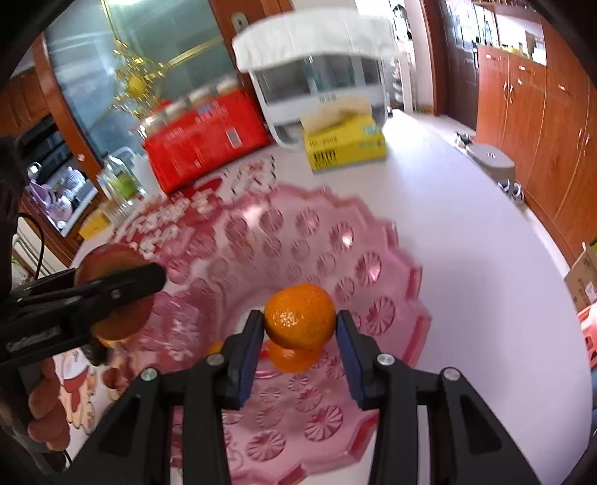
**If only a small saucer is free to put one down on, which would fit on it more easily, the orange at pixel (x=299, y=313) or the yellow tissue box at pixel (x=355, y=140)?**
the orange

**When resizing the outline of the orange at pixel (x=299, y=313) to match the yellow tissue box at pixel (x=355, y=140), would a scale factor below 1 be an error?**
yes

